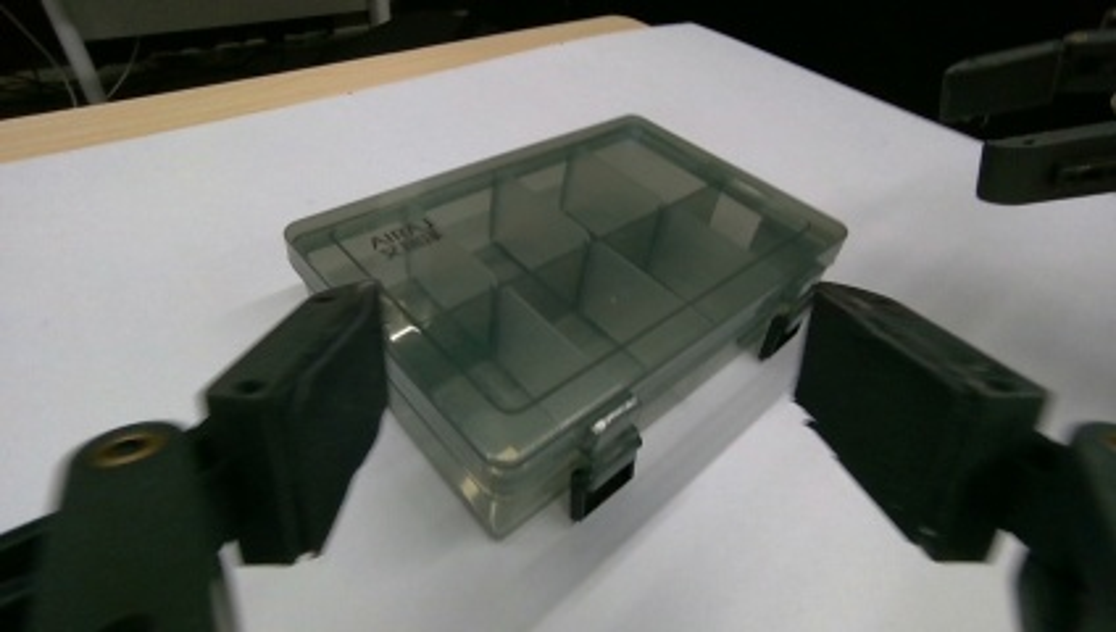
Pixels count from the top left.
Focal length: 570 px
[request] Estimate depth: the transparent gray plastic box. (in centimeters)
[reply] 22.9 cm
